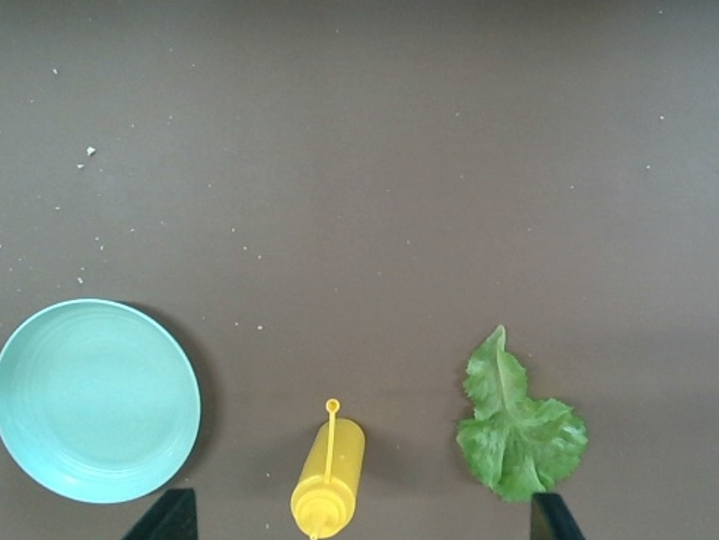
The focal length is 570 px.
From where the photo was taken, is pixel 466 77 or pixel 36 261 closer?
pixel 466 77

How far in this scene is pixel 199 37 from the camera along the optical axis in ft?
1.783

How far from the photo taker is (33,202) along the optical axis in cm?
56.8

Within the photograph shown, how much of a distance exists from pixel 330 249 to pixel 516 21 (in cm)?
26.9

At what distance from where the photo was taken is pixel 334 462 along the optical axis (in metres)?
0.443

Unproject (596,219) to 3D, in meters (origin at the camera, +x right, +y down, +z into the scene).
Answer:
(0.222, -0.047, 0.520)

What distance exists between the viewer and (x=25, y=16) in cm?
55.7

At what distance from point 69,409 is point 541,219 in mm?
491

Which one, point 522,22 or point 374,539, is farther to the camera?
point 374,539

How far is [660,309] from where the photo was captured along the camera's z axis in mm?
519

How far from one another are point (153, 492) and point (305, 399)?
183 mm

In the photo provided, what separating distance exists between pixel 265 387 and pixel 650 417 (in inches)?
14.87

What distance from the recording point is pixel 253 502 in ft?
1.864

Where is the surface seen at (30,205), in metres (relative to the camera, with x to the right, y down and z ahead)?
(-0.312, -0.061, 0.568)

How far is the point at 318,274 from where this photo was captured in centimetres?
54.7

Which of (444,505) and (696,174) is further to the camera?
(444,505)

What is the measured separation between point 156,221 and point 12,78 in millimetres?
185

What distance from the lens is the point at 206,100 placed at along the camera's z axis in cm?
54.6

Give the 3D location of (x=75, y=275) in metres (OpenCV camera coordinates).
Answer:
(-0.272, 0.007, 0.569)

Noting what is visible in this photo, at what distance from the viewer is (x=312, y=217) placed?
1.786ft

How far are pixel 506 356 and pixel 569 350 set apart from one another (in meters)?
0.064
